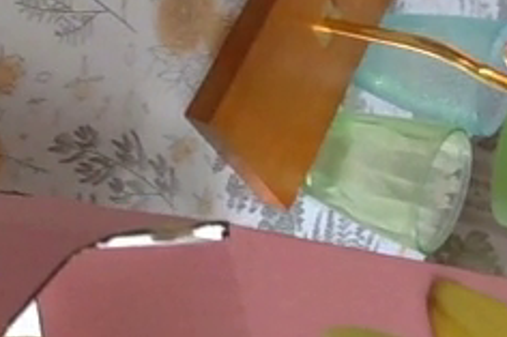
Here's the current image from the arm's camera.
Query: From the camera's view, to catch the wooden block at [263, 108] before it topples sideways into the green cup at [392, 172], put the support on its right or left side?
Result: right
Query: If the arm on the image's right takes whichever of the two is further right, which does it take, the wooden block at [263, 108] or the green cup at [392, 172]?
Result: the green cup
